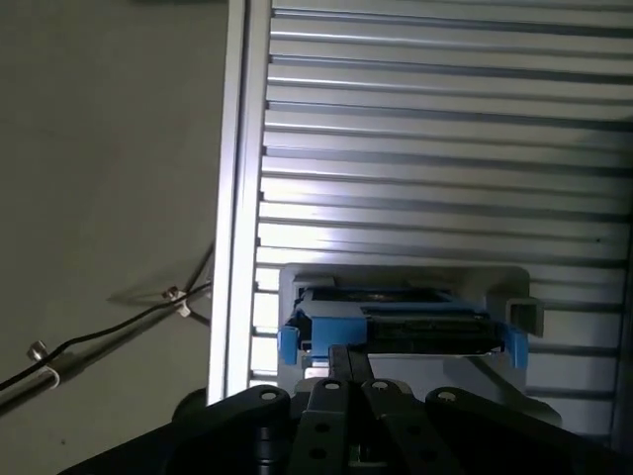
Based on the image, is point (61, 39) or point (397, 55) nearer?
point (397, 55)

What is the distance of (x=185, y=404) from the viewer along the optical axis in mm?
1186

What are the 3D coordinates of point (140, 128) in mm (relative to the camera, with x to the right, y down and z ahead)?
(-525, -345, 1169)

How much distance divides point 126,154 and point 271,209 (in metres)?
1.011

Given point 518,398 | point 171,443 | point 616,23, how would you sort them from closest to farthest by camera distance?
1. point 171,443
2. point 518,398
3. point 616,23

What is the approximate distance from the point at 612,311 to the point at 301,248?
28.0 centimetres

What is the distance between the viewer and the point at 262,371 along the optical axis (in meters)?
0.349

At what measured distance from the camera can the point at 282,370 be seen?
339mm

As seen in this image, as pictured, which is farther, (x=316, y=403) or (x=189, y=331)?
(x=189, y=331)

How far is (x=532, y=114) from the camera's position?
1.105ft

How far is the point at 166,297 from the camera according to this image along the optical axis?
1.160 m

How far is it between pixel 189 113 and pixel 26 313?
2.576ft

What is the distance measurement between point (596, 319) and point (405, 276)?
0.175 metres

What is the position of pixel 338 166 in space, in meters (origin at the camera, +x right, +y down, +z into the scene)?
(0.020, -0.067, 0.343)

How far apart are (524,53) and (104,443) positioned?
4.701 feet

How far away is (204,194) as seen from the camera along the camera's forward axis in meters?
1.167

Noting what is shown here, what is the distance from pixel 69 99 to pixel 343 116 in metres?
1.175

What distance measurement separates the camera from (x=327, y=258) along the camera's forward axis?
0.344 metres

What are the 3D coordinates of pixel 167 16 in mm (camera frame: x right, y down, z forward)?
(-441, -675, 1154)

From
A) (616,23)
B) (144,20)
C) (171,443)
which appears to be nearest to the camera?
(171,443)

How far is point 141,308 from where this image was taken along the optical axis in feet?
3.868

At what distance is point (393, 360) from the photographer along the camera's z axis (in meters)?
0.338
